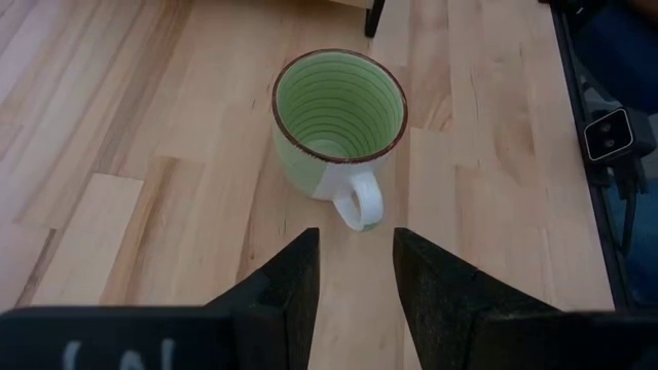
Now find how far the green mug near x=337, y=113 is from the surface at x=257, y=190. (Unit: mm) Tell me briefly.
They're about 97 mm apart.
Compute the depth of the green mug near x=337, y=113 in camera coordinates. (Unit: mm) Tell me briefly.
I'd estimate 267 mm.
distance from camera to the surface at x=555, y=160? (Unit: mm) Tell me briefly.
356 mm, roughly.
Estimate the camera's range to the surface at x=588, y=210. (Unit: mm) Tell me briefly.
That's 338 mm.
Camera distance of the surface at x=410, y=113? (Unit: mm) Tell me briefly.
It's 350 mm away.
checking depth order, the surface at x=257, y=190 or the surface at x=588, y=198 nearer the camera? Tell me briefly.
Closer: the surface at x=257, y=190
